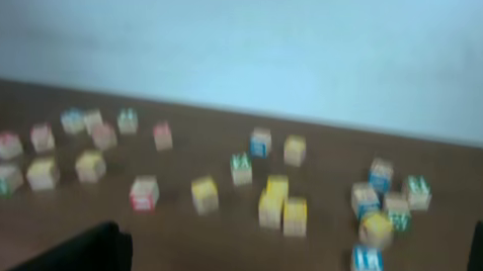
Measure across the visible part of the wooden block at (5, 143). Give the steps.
Real size ≈ 5.0 cm
Endpoints: (1, 133), (12, 158)
Size in pixels = sqrt((12 - 1)^2 + (158 - 133)^2) = 27 px
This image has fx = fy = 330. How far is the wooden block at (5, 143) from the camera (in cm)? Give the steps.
Depth = focal length * real size / size in pixels = 330 * 5.0 / 27 = 61.1 cm
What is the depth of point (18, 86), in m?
0.86
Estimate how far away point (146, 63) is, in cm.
75.9
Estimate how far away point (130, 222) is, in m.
0.46
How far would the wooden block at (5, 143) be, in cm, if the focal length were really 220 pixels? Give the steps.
Depth = focal length * real size / size in pixels = 220 * 5.0 / 27 = 40.7 cm
